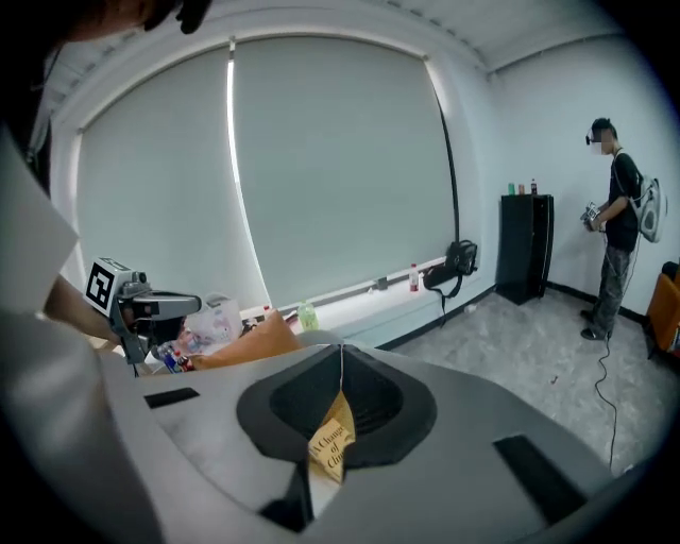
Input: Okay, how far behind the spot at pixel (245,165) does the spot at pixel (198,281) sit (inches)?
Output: 4.8 in
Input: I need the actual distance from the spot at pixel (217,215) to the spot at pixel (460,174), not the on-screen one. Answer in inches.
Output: 71.0 in
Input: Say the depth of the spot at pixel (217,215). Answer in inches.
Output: 26.2 in
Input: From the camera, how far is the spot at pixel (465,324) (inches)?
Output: 42.7 in
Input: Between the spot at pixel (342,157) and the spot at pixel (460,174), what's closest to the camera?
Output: The spot at pixel (342,157)
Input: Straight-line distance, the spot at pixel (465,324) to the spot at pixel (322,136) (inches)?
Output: 64.9 in
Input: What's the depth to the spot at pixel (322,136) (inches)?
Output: 27.5 in
